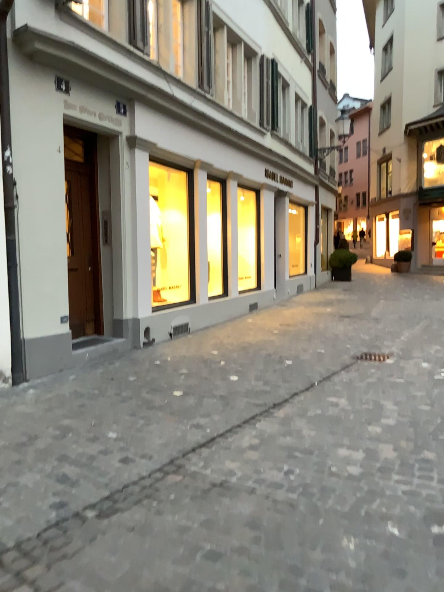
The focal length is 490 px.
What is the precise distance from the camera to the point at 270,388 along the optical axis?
183 inches

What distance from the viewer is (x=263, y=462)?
3.02m

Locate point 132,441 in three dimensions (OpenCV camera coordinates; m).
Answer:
(-0.62, 1.06, 3.39)

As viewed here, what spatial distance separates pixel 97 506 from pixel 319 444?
4.90 ft

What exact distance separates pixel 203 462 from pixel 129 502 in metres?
0.59

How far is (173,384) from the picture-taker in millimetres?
4785

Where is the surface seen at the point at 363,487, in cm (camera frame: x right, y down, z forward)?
(77, 108, 265)

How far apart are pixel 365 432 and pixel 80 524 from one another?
6.60 ft

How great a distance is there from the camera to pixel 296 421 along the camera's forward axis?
12.3 feet

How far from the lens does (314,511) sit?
243 cm

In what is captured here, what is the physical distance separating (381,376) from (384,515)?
8.70 ft

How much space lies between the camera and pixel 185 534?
2.28 metres

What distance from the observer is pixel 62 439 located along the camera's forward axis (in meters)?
3.43

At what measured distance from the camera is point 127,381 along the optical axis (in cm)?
483

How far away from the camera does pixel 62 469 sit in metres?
2.98

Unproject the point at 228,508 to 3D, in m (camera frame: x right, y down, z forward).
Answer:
(0.04, 1.12, 2.49)
